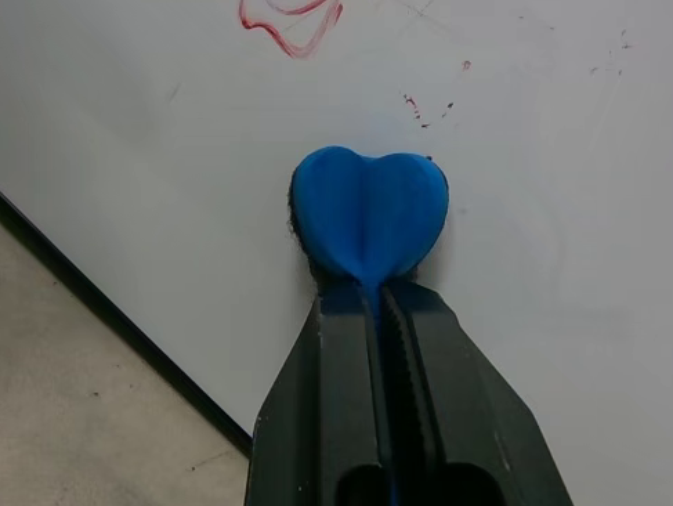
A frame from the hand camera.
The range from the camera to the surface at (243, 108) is 0.115 m.
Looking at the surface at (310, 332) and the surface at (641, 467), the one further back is the surface at (641, 467).
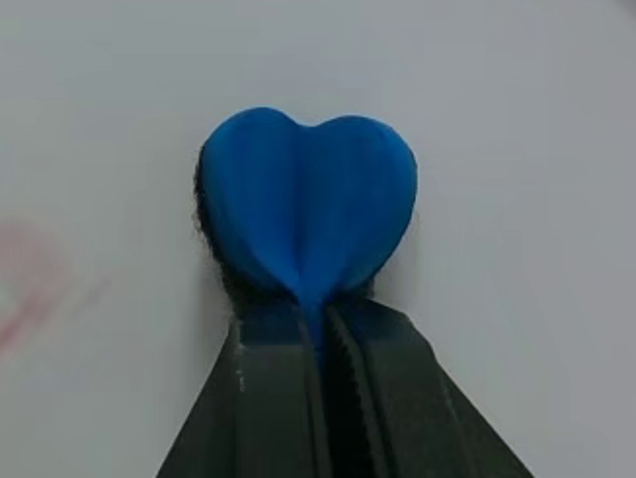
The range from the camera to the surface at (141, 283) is 0.114 m.
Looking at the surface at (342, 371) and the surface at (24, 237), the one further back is the surface at (24, 237).
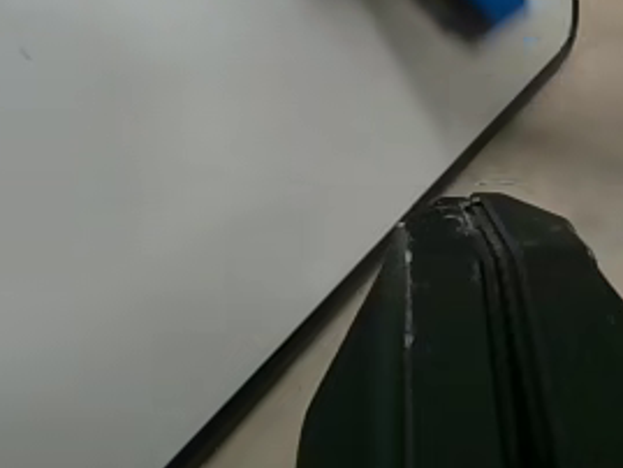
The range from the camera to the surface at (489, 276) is 0.076 m.
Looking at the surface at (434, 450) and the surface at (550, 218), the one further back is the surface at (550, 218).
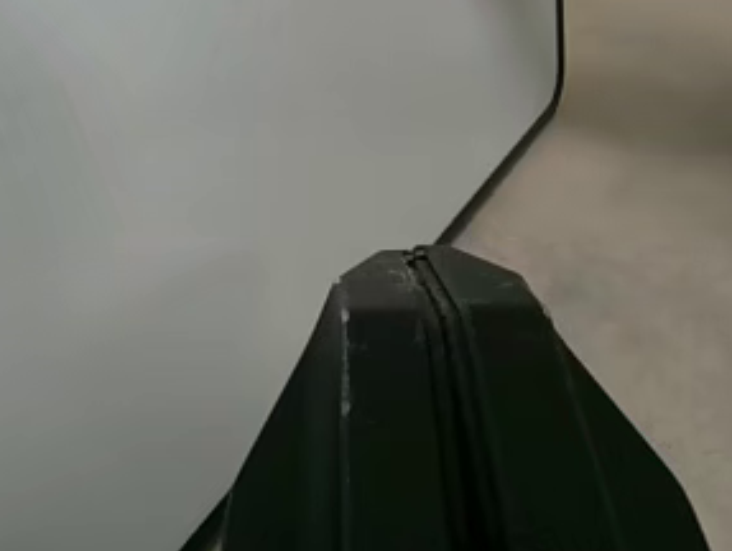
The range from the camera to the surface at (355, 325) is 0.076 m.
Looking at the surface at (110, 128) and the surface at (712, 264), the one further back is the surface at (712, 264).
